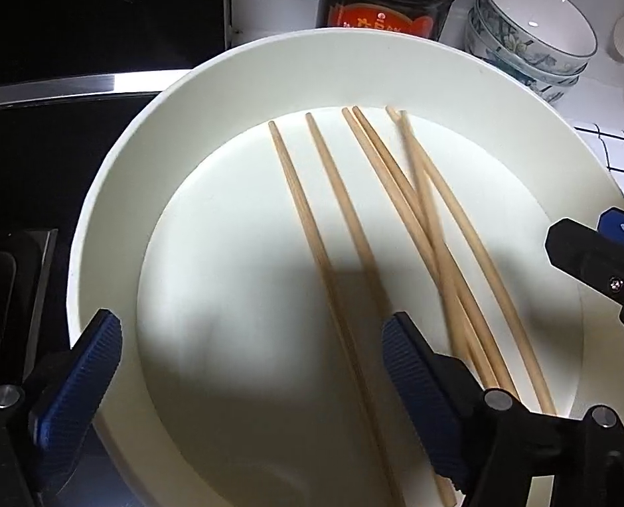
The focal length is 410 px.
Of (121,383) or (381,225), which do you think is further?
(381,225)

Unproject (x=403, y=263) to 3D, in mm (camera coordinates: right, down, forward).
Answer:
(49, 6, 216)

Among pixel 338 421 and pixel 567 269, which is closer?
pixel 567 269

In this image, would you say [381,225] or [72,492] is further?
[381,225]

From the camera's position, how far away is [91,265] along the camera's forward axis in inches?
5.53

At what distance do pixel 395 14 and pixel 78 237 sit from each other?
0.747 ft

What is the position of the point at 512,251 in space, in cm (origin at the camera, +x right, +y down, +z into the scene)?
(12.5, 0.1, 23.2)

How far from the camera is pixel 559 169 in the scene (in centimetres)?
22.8

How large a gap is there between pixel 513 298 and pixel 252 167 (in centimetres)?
17.1

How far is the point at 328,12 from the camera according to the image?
0.833 feet

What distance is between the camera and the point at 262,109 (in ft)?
0.77

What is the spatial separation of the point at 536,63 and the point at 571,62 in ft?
0.10

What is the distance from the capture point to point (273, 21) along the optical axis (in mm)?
321

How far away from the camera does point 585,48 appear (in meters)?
0.26

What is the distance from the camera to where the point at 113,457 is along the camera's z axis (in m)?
0.10

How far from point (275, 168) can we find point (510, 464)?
199 mm

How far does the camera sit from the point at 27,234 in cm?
21.2

